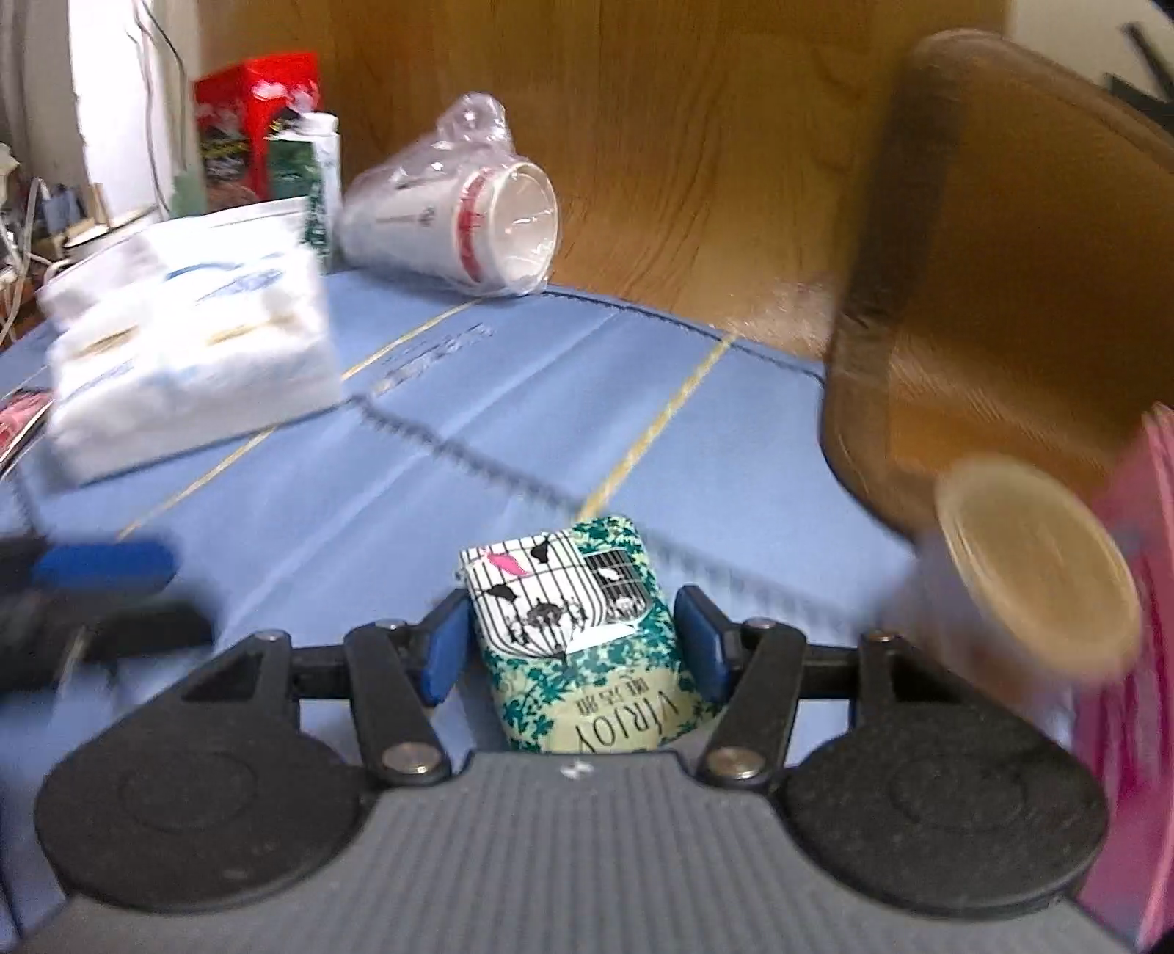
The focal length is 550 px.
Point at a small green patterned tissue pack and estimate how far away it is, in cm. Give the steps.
Pixel: (573, 624)
Opposite edges: (488, 669), (670, 617)
Size in pixels = √((670 - 488)² + (669 - 617)²) = 189 px
Actual size ≈ 4.3 cm
Depth = focal length · actual size / size in pixels = 550 · 4.3 / 189 = 12.5 cm
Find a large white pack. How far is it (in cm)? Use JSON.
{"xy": [191, 368], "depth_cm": 20.2}
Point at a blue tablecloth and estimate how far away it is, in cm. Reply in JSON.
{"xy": [514, 412], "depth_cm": 25.1}
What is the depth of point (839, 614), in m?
0.171
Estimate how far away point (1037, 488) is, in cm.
14.2
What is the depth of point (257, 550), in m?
0.183
